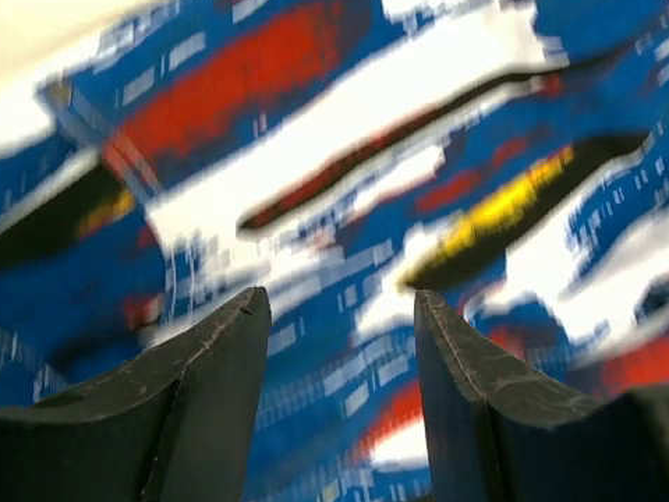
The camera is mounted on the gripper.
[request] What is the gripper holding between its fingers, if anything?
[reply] Nothing that can be seen
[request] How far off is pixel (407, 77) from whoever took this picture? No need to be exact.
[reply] 22 cm.
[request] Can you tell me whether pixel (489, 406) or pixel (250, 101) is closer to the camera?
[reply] Pixel (489, 406).
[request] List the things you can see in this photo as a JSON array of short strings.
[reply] ["patterned cloth", "left gripper finger", "right gripper finger"]
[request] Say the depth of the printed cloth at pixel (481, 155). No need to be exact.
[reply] 23 cm.
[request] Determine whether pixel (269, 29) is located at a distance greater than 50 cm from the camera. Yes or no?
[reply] No.
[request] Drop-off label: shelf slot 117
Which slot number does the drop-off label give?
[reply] Slot 117
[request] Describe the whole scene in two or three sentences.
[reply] Two dark, ridged gripper fingers reach up from the bottom of the photo with a gap between them. Behind them is a blurry patterned surface that looks like cloth, mostly blue and white with patches of red, black and yellow. A plain pale area shows in the top left corner.
